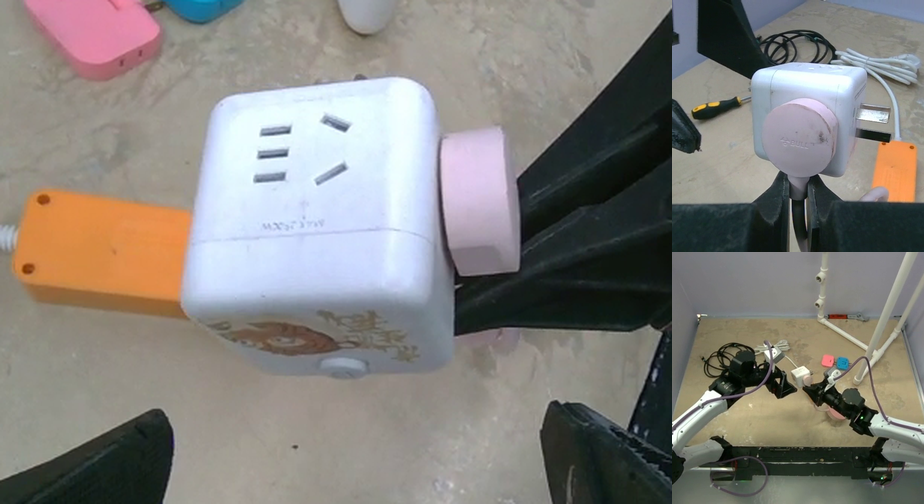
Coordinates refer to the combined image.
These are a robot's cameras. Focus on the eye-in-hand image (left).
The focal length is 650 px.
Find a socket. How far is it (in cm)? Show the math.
Pixel: (100, 251)
Edges: (96, 306), (110, 198)
Apparent span = sqrt((110 - 96)^2 + (306 - 198)^2) = 109 px
Actual span: about 5.5 cm
Distance from the camera = focal length * actual span / apparent span = 650 * 5.5 / 109 = 32.8 cm
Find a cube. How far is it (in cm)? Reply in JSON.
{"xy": [318, 235], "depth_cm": 13.5}
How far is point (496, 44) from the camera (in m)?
0.491
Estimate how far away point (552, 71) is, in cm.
50.2
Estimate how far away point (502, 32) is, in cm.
49.8
